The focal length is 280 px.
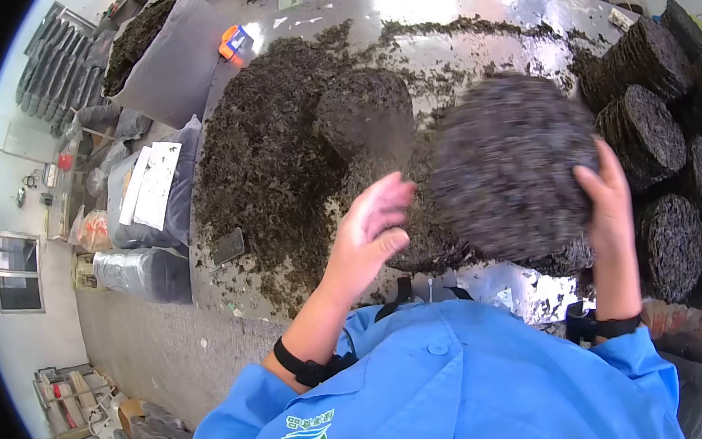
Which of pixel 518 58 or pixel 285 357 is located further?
pixel 518 58

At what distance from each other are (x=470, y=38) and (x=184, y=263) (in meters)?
1.23

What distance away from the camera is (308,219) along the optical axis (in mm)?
713

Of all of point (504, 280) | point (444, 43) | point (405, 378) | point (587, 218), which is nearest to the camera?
point (405, 378)

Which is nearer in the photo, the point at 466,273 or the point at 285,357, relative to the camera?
the point at 285,357

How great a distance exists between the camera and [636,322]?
0.567 ft

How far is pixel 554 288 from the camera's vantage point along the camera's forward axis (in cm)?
52.1

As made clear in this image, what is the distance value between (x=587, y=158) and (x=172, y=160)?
107.6 cm

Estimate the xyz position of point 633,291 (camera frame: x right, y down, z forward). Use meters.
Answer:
(0.309, 0.083, 0.177)

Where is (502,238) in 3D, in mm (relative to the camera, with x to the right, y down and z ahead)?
(155, 20, 255)

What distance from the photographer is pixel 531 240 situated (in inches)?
9.67

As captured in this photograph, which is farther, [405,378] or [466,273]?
[466,273]

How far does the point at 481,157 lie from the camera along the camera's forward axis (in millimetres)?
249

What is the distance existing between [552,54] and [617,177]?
2.152ft

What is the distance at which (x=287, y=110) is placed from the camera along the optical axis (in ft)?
2.43

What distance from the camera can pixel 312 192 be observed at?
0.70 meters

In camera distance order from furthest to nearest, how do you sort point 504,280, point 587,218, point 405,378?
1. point 504,280
2. point 587,218
3. point 405,378

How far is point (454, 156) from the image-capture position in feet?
0.84

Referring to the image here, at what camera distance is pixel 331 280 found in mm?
285

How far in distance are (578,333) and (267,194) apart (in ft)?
2.40

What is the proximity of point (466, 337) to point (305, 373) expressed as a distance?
188 millimetres

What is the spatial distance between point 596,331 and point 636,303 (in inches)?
2.60

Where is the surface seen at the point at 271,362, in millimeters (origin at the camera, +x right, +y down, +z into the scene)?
(-100, 168, 290)
